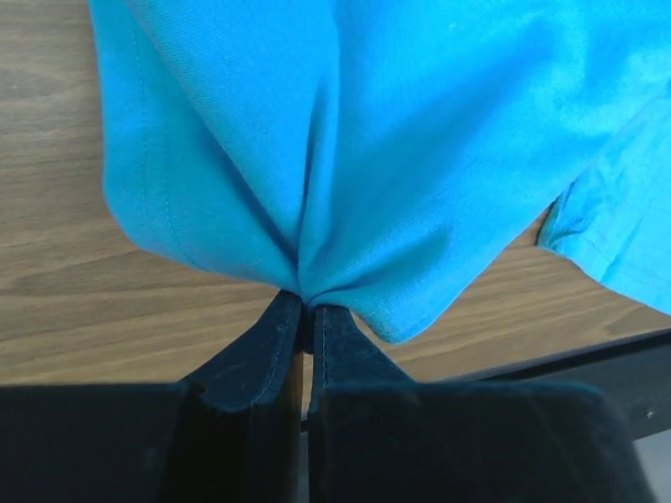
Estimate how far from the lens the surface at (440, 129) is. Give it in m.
Estimated at 0.162 metres.
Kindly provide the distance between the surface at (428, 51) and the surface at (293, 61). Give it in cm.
About 4.9 centimetres, straight-line.
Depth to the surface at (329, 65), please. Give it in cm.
Its depth is about 14.8 centimetres.
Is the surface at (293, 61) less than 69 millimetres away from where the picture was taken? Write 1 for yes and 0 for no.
0
